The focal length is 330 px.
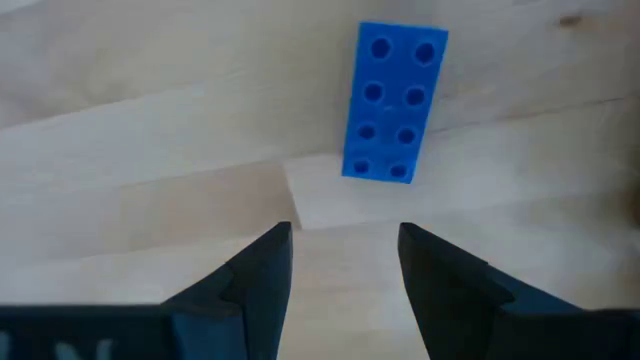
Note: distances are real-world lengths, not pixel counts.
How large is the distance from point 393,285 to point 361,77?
0.469ft

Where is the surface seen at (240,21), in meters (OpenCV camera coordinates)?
(-0.035, -0.070, 0.144)

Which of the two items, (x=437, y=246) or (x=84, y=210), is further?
(x=84, y=210)

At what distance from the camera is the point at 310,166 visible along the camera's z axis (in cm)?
17.5

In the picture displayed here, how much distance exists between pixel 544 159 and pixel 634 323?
0.144 m

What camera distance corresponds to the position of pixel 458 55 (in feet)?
0.455

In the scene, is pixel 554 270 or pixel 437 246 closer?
pixel 437 246

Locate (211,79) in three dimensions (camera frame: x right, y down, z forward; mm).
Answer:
(-52, -49, 158)

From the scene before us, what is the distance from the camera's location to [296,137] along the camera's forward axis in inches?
6.60

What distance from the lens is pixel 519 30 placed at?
5.17 inches

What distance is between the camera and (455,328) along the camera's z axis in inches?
2.87

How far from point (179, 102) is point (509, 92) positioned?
159mm

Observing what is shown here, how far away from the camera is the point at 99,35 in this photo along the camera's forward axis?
0.508 ft

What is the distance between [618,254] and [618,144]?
7.0 centimetres

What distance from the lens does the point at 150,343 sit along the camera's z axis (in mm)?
35

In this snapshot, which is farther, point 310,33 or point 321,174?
point 321,174

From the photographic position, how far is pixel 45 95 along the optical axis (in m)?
0.175

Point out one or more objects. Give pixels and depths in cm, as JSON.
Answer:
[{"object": "long blue studded plastic brick", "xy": [395, 103], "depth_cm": 12.5}]
